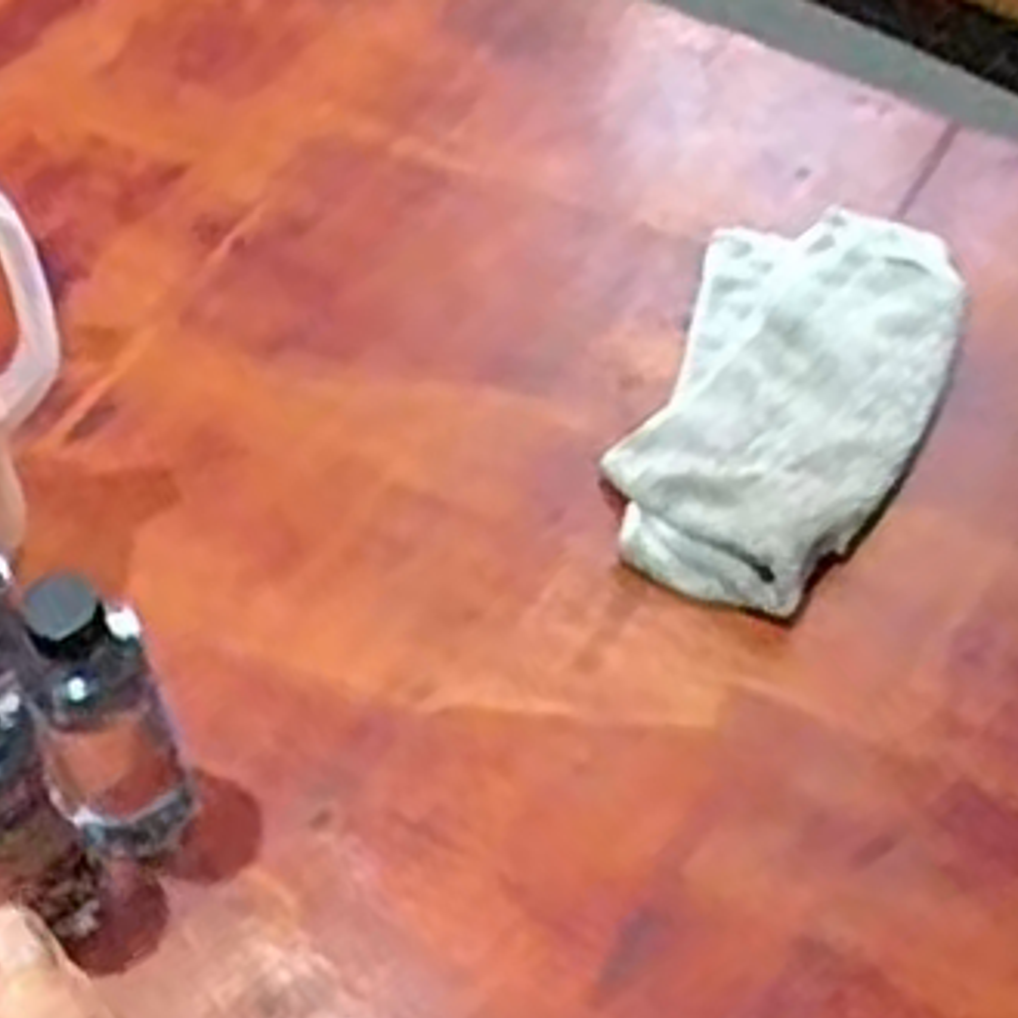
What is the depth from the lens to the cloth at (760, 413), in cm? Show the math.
Opposite edges: (881, 217), (690, 600)
Physical size across the view ≈ 22.0 cm
Size in the image = sqrt((881 - 690)^2 + (600 - 217)^2) = 428 px
Focal length ≈ 1810 px
Depth = focal length * physical size / size in the image = 1810 * 22.0 / 428 = 93.0 cm
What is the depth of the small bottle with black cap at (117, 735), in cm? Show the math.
Opposite edges: (53, 572), (149, 861)
Physical size across the view ≈ 12.9 cm
Size in the image = sqrt((149 - 53)^2 + (861 - 572)^2) = 305 px
Depth = focal length * physical size / size in the image = 1810 * 12.9 / 305 = 76.6 cm
